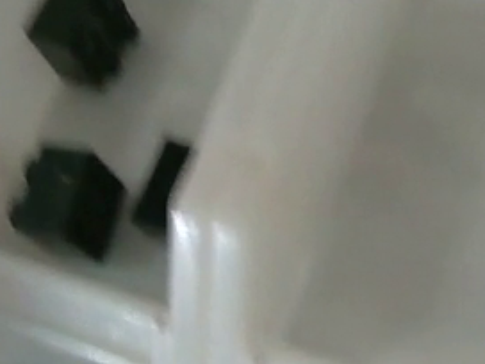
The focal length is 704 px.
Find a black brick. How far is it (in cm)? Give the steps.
Position in the image: (163, 184)
Edge pixels: (147, 230), (174, 142)
Span in pixels = √((174 - 147)² + (230 - 142)²) = 92 px
Real span ≈ 3.2 cm
Distance from the camera = focal length · real span / span in pixels = 704 · 3.2 / 92 = 24.5 cm
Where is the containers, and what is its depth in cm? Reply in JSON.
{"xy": [205, 300], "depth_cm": 18.0}
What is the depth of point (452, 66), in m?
0.254
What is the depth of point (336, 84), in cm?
20.2
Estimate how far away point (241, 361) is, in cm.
18.9
